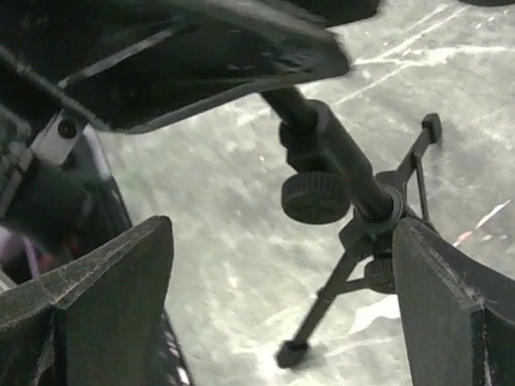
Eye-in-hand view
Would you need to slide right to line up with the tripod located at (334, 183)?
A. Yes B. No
A
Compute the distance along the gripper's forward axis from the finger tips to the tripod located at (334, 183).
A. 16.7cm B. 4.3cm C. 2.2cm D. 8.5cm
C
